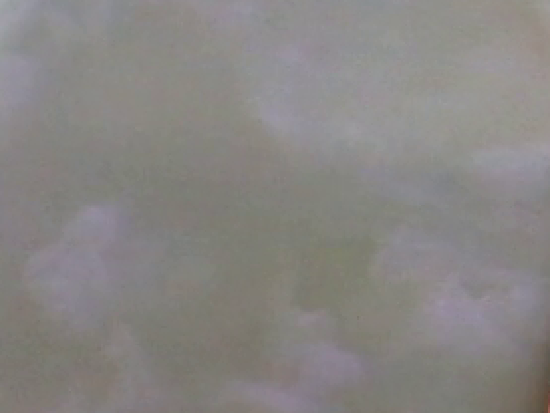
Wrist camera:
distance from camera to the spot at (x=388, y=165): 10 cm
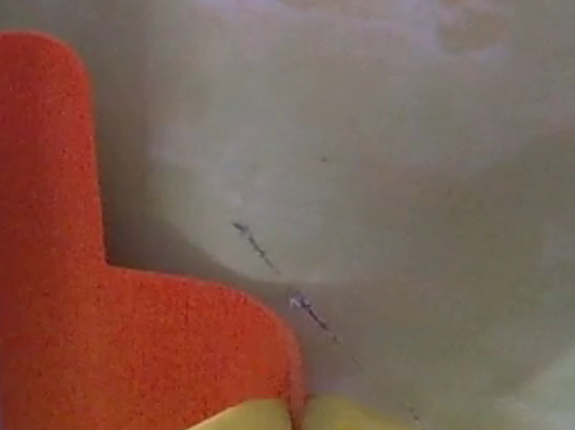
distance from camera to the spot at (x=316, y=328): 11 cm
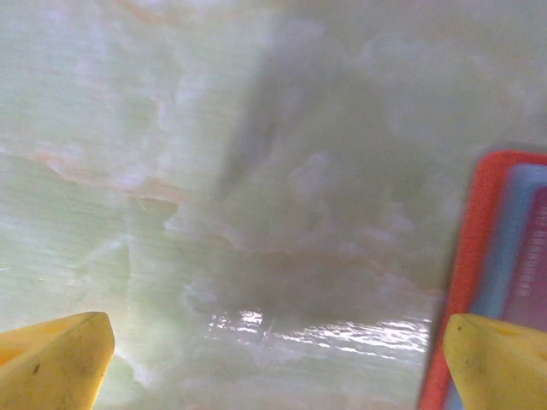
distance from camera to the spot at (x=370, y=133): 10 cm
